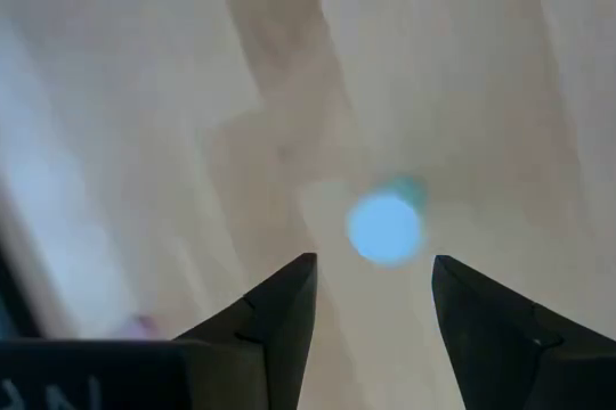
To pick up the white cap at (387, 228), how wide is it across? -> 2.8 cm
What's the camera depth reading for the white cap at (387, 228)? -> 13.3 cm
